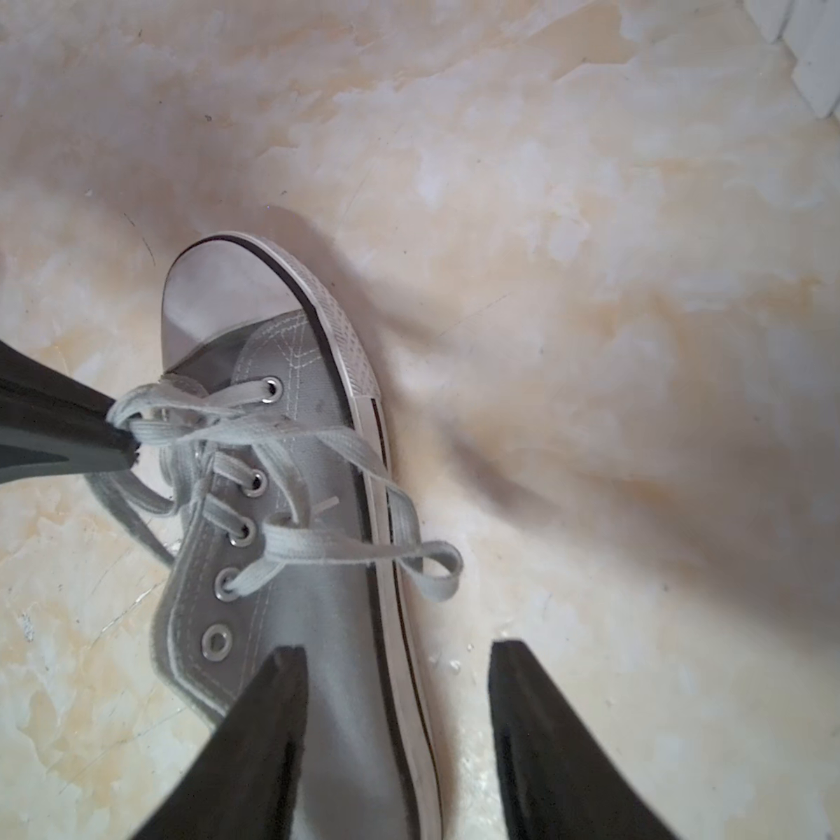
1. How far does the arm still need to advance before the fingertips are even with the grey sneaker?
5.7 cm
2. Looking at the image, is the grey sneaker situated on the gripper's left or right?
left
